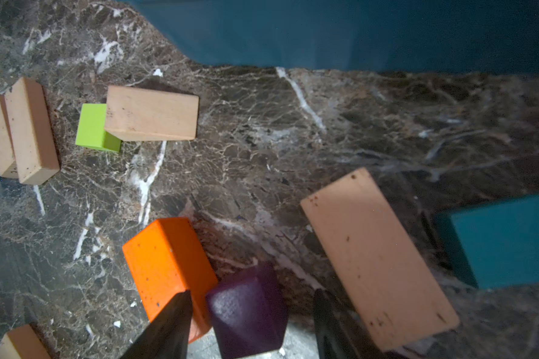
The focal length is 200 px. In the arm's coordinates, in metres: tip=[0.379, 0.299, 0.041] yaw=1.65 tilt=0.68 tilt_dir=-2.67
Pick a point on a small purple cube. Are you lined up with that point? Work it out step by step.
Small purple cube: at (249, 314)
Going straight down, the gripper lands at: (250, 303)
Gap right in the picture ~ 0.000 m
Gap up in the picture ~ -0.003 m
Picture right, in the arm's axes = (cos(yaw), sin(yaw)) = (cos(1.65), sin(1.65)) = (-0.079, 0.997)
Picture up, in the arm's axes = (-sin(yaw), cos(yaw)) = (-0.997, -0.079)
Move = gap right * picture right + gap up * picture up = 0.000 * (-0.079, 0.997) + (-0.003) * (-0.997, -0.079) = (0.003, 0.000) m
Target = tip + move = (0.379, 0.299) + (0.003, 0.000) = (0.382, 0.299) m
Distance to move = sqrt(0.003**2 + 0.000**2) = 0.003 m
Lined up (within 0.02 m)? 0.003 < 0.02, so yes
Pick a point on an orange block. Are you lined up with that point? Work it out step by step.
Orange block: at (168, 263)
Going straight down, the gripper lands at: (250, 303)
Gap right in the picture ~ -0.043 m
Gap up in the picture ~ 0.015 m
Picture right, in the arm's axes = (cos(yaw), sin(yaw)) = (cos(1.65), sin(1.65)) = (-0.079, 0.997)
Picture up, in the arm's axes = (-sin(yaw), cos(yaw)) = (-0.997, -0.079)
Move = gap right * picture right + gap up * picture up = -0.043 * (-0.079, 0.997) + 0.015 * (-0.997, -0.079) = (-0.012, -0.044) m
Target = tip + move = (0.379, 0.299) + (-0.012, -0.044) = (0.367, 0.255) m
Distance to move = sqrt((-0.012)**2 + (-0.044)**2) = 0.046 m
Lined up (within 0.02 m)? 0.046 >= 0.02, so no
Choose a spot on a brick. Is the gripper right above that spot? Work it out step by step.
Brick: at (35, 150)
Going straight down, the gripper lands at: (250, 303)
Gap right in the picture ~ -0.190 m
Gap up in the picture ~ 0.088 m
Picture right, in the arm's axes = (cos(yaw), sin(yaw)) = (cos(1.65), sin(1.65)) = (-0.079, 0.997)
Picture up, in the arm's axes = (-sin(yaw), cos(yaw)) = (-0.997, -0.079)
Move = gap right * picture right + gap up * picture up = -0.190 * (-0.079, 0.997) + 0.088 * (-0.997, -0.079) = (-0.073, -0.196) m
Target = tip + move = (0.379, 0.299) + (-0.073, -0.196) = (0.306, 0.103) m
Distance to move = sqrt((-0.073)**2 + (-0.196)**2) = 0.209 m
Lined up (within 0.02 m)? 0.209 >= 0.02, so no
